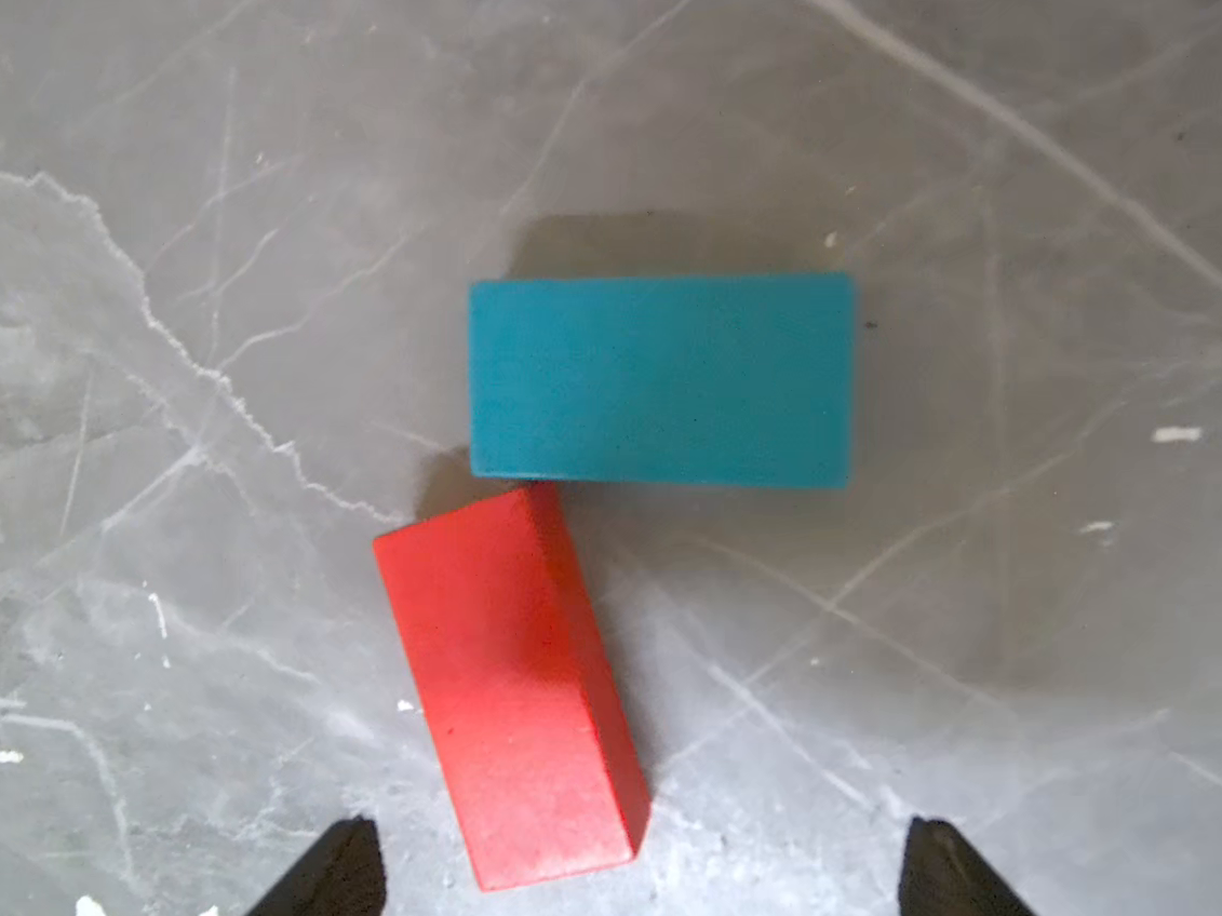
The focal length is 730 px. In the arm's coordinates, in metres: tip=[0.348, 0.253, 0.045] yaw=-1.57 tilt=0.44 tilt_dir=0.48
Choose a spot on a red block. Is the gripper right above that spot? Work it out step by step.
Red block: at (517, 688)
Where the gripper would land: (673, 729)
Gap right in the picture ≈ -0.024 m
Gap up in the picture ≈ 0.011 m
Picture right, in the arm's axes = (cos(yaw), sin(yaw)) = (cos(-1.57), sin(-1.57)) = (0.001, -1.000)
Picture up, in the arm's axes = (-sin(yaw), cos(yaw)) = (1.000, 0.001)
Move = gap right × picture right + gap up × picture up = -0.024 × (0.001, -1.000) + 0.011 × (1.000, 0.001) = (0.011, 0.024) m
Target = tip + move = (0.348, 0.253) + (0.011, 0.024) = (0.359, 0.277) m
Distance to move = √(0.011² + 0.024²) = 0.026 m
Lined up (within 0.02 m)? 0.026 ≥ 0.02, so no
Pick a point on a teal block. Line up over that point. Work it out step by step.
Teal block: at (660, 374)
Where the gripper would land: (673, 729)
Gap right in the picture ≈ 0.000 m
Gap up in the picture ≈ 0.059 m
Picture right, in the arm's axes = (cos(yaw), sin(yaw)) = (cos(-1.57), sin(-1.57)) = (0.001, -1.000)
Picture up, in the arm's axes = (-sin(yaw), cos(yaw)) = (1.000, 0.001)
Move = gap right × picture right + gap up × picture up = 0.000 × (0.001, -1.000) + 0.059 × (1.000, 0.001) = (0.059, 0.000) m
Target = tip + move = (0.348, 0.253) + (0.059, 0.000) = (0.407, 0.253) m
Distance to move = √(0.059² + 0.000²) = 0.059 m
Lined up before moving (within 0.02 m)? 0.059 ≥ 0.02, so no
